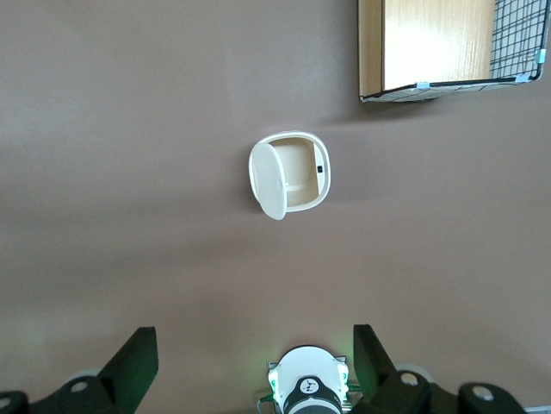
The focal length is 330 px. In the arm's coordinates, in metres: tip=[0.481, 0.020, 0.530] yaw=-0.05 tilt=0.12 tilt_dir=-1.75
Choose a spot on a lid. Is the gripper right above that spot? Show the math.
Lid: at (267, 167)
Spot straight below the gripper: (277, 180)
Offset right in the image: about -0.016 m
Offset up in the image: about 0.019 m
Image right, in the arm's axes = (cos(yaw), sin(yaw)) = (cos(-0.05), sin(-0.05)) = (0.999, -0.050)
Image up, in the arm's axes = (-sin(yaw), cos(yaw)) = (0.050, 0.999)
Move = offset right * image right + offset up * image up = -0.016 * (0.999, -0.050) + 0.019 * (0.050, 0.999) = (-0.015, 0.020) m
Target = tip + move = (0.481, 0.020) + (-0.015, 0.020) = (0.466, 0.040) m
Distance to move = sqrt((-0.015)^2 + 0.020^2) = 0.025 m
Lined up (within 0.02 m)? 0.025 >= 0.02, so no
